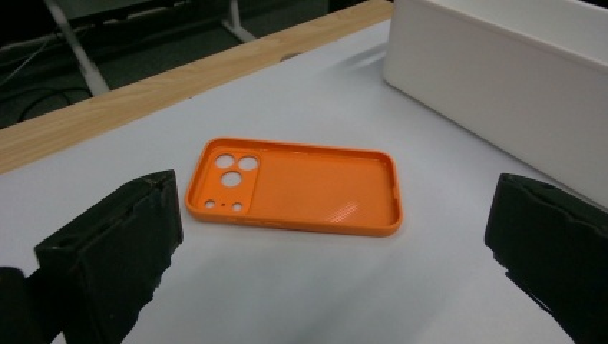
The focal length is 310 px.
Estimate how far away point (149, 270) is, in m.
0.076
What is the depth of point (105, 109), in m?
0.322
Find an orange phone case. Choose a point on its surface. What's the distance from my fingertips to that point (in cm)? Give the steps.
Where the fingertips would meet: at (332, 190), depth ≈ 11.2 cm
Orange phone case: at (267, 184), depth ≈ 23.7 cm
Ahead = object depth - fingertip depth = 23.7 - 11.2 = 12.5 cm
Right of the fingertips ≈ -3.7 cm
Down from the fingertips ≈ 0.3 cm
Straight-line distance = √(ahead² + right² + down²) = √(12.5² + (-3.7)² + 0.3²) = 13.0 cm
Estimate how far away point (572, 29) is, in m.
0.259
